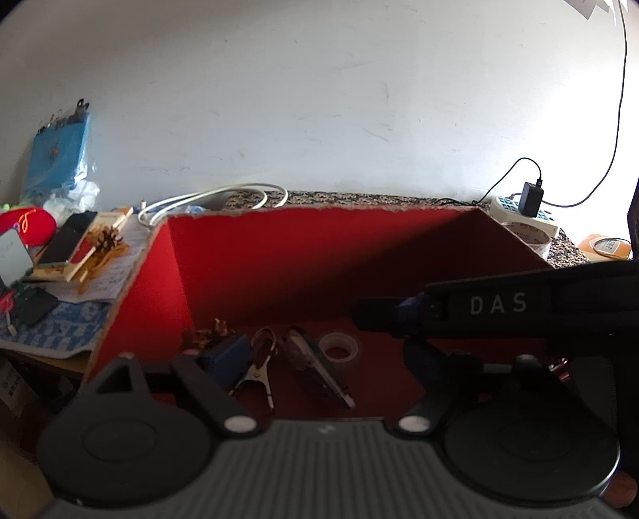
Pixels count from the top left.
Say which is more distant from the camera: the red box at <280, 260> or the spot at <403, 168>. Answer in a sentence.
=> From the camera's viewpoint, the farther of the red box at <280, 260> and the spot at <403, 168> is the spot at <403, 168>.
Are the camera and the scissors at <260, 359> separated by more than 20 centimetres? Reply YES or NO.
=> YES.
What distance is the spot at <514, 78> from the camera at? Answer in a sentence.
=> From the look of it, the spot at <514, 78> is 47.5 centimetres from the camera.
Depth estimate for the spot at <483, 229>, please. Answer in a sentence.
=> From where the picture was taken, the spot at <483, 229> is about 25.7 centimetres away.
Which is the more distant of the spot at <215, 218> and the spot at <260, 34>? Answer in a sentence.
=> Between the spot at <215, 218> and the spot at <260, 34>, the more distant from the lens is the spot at <260, 34>.
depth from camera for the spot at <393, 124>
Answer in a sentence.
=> In this image, the depth of the spot at <393, 124> is roughly 55.5 centimetres.
